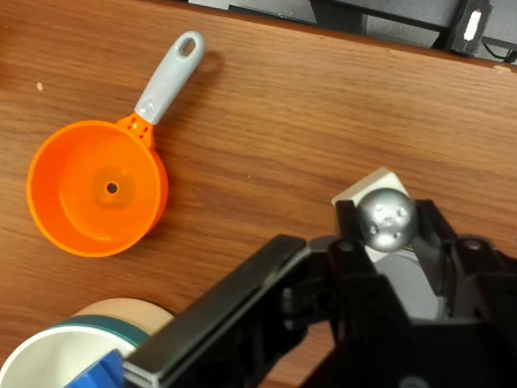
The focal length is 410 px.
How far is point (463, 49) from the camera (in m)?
0.265
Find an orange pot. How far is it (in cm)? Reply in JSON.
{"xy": [97, 184], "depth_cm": 29.7}
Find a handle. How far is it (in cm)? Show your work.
Position in the image: (177, 65)
Edge pixels: (142, 117), (199, 33)
Size in pixels = √((199 - 142)² + (117 - 33)²) = 102 px
Actual size ≈ 6.5 cm
Depth = focal length · actual size / size in pixels = 410 · 6.5 / 102 = 26.1 cm
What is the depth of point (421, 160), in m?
0.275
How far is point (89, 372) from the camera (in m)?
0.286
